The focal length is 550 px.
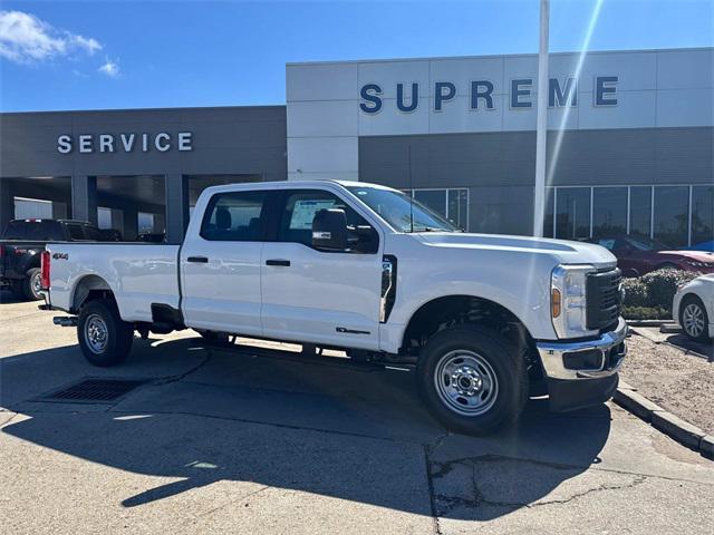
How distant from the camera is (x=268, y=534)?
10.1 feet

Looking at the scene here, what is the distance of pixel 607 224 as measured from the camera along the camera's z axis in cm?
1891

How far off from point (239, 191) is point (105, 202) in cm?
3263

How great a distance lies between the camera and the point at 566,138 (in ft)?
62.6

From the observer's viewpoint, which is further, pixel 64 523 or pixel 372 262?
pixel 372 262

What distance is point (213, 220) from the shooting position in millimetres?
5938

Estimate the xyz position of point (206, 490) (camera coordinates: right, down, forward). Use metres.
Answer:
(-0.98, 1.46, 3.59)

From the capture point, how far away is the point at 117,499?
11.3ft

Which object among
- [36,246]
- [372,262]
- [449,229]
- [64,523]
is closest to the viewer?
[64,523]

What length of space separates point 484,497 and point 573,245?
7.22ft

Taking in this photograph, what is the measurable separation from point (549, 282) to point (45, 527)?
3639 mm

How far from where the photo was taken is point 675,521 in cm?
326

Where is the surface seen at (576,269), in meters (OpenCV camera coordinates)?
(1.68, 0.01, 4.21)

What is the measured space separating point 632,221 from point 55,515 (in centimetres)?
1948

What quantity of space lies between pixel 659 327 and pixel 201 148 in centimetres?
1689

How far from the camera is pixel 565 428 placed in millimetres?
4879

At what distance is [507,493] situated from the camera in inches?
143

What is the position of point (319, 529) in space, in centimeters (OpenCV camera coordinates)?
(-21, 149, 313)

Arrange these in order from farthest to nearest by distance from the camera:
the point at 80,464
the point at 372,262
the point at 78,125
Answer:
the point at 78,125, the point at 372,262, the point at 80,464

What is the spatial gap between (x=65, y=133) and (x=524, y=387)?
22269mm

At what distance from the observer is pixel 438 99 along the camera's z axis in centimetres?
1920

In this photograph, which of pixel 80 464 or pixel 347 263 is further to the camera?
pixel 347 263
